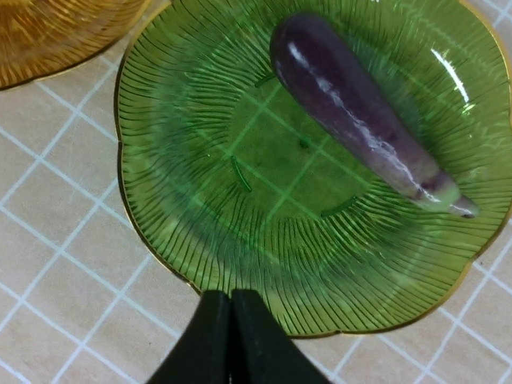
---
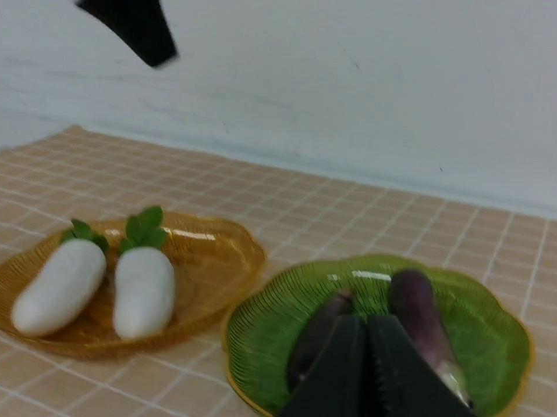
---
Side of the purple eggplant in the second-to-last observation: right.
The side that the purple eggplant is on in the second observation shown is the right.
